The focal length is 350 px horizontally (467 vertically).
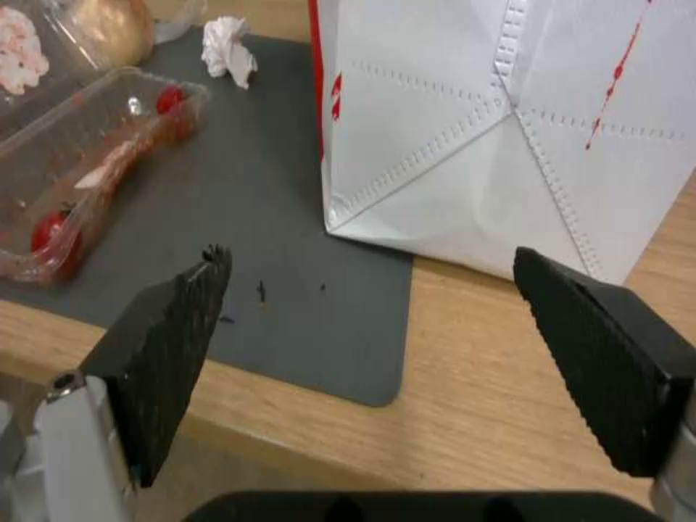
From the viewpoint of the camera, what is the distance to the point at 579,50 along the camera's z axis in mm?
167

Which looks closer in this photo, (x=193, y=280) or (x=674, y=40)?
(x=193, y=280)

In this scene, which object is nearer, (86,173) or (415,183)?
(415,183)

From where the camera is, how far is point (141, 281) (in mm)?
230

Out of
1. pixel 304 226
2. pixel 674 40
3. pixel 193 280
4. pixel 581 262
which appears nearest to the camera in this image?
pixel 193 280

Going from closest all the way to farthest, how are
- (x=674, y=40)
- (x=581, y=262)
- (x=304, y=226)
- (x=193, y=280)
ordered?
1. (x=193, y=280)
2. (x=674, y=40)
3. (x=581, y=262)
4. (x=304, y=226)

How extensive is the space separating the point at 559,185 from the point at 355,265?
130 mm

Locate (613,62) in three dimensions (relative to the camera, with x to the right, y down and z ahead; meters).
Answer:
(0.125, -0.071, 0.166)

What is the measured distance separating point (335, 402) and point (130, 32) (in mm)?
409

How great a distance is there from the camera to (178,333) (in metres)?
0.09

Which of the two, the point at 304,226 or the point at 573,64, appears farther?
the point at 304,226

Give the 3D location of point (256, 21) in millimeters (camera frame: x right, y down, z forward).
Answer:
(-139, -268, 520)

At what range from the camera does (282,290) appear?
9.19 inches

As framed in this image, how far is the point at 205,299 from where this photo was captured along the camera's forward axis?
10.2 cm

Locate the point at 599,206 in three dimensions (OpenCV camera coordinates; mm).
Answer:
(142, -24, 199)

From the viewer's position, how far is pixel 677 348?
0.07 metres

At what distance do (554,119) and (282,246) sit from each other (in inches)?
7.01

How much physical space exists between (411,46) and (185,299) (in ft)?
0.52

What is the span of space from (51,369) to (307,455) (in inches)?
5.83

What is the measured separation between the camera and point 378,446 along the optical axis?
0.595ft

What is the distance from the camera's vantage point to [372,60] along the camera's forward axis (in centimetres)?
20.2

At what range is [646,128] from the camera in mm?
175

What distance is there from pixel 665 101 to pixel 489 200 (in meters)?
0.09
